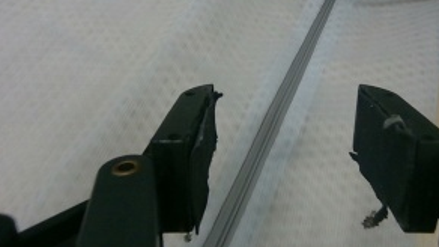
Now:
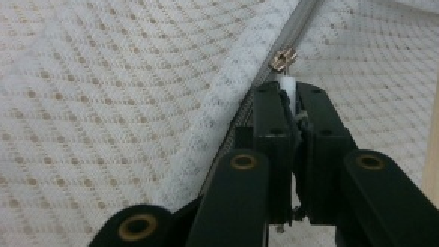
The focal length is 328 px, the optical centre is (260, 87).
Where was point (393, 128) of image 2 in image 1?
[413, 66]
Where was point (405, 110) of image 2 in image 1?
[422, 56]
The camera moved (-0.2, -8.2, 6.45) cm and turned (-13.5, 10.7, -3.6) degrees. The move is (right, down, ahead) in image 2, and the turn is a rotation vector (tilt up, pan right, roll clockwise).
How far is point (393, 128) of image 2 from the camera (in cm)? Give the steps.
Match in image 1: (413, 66)
Lens distortion: small
Without the rotation = (413, 66) rotated by (13.5, -10.7, 3.6) degrees = (351, -3)
Shift in y = -3 - 128 = -131 px
Pixels from centre = -3 - 87 = -90 px
Depth = (focal length · move down - pixels from centre · move ahead) / shift = (328 · (-8.2) - (-90) · 6.45) / (-131) = (-2689.6 - (-580.5)) / (-131) = -2109.1 / (-131) = 16.1 cm
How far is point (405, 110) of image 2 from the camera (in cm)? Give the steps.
Match in image 1: (422, 56)
Lens distortion: small
Without the rotation = (422, 56) rotated by (13.5, -10.7, 3.6) degrees = (361, -12)
Shift in y = -12 - 110 = -122 px
Pixels from centre = -12 - 87 = -99 px
Depth = (focal length · move down - pixels from centre · move ahead) / shift = (328 · (-8.2) - (-99) · 6.45) / (-122) = (-2689.6 - (-638.55)) / (-122) = -2051.05 / (-122) = 16.8 cm
